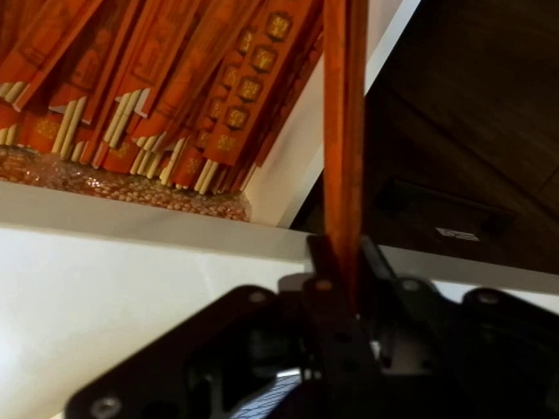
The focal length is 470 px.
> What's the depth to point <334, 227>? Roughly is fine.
0.15 m
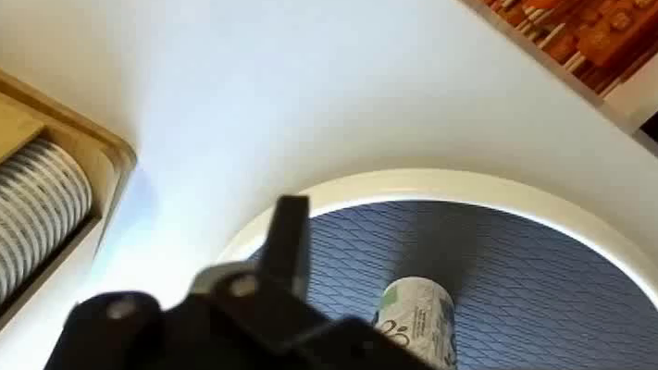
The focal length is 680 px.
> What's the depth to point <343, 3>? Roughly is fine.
0.48 m
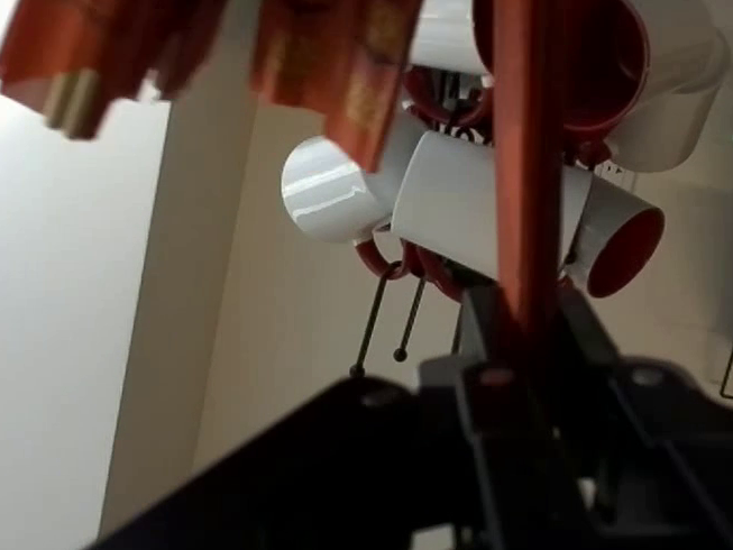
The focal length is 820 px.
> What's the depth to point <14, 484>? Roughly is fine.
1.08 m
